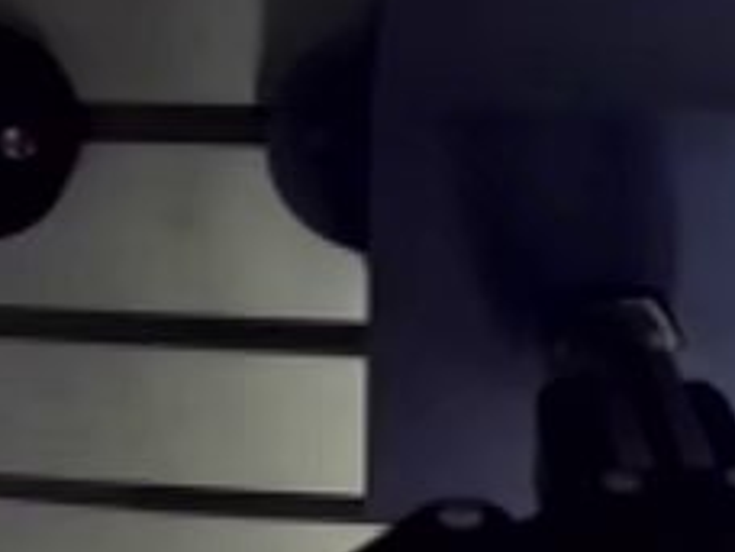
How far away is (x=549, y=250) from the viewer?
0.568 ft

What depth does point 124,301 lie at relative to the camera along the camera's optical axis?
26.6cm

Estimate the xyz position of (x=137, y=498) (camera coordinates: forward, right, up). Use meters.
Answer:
(0.302, -0.057, -0.055)

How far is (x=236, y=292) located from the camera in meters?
0.264

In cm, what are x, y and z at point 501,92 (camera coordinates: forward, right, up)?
(16.6, 1.8, 2.5)

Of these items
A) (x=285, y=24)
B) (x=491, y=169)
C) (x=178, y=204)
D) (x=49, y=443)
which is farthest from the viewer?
(x=49, y=443)

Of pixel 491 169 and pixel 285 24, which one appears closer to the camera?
pixel 491 169

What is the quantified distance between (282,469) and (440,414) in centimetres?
10.9

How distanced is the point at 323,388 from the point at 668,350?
0.119 meters

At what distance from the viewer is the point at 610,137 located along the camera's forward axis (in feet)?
0.539

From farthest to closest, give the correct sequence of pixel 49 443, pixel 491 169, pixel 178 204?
pixel 49 443
pixel 178 204
pixel 491 169

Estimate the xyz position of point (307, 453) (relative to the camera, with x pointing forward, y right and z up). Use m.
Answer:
(0.287, -0.014, -0.041)

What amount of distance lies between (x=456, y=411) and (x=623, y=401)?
0.036 meters

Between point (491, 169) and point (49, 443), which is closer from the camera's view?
point (491, 169)

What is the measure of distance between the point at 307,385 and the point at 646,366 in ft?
0.404

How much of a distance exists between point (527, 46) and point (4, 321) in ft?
0.493

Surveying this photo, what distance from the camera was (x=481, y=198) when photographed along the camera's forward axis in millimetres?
170

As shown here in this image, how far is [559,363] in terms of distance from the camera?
6.92 inches

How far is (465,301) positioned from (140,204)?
0.326ft

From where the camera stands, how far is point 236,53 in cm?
23.5

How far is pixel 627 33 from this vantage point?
187 millimetres

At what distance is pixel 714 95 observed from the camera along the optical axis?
16.7cm
